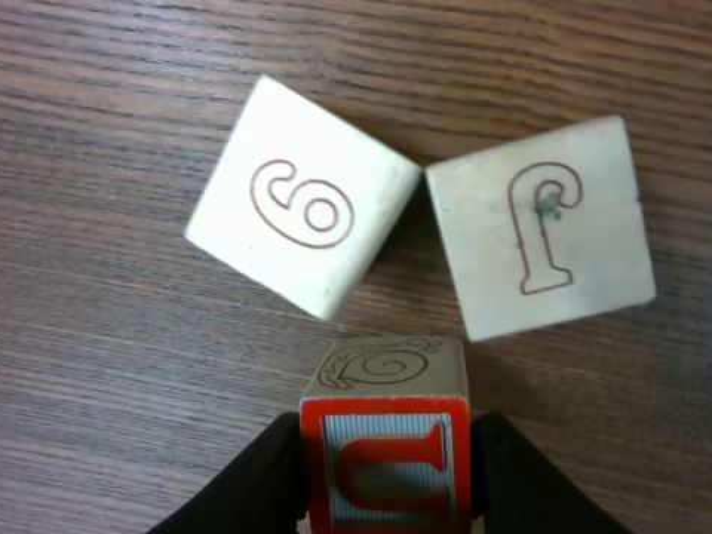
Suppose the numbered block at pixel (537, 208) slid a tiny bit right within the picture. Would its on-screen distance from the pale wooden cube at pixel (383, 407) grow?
yes
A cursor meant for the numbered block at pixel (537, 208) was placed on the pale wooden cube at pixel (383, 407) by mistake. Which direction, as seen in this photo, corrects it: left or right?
right
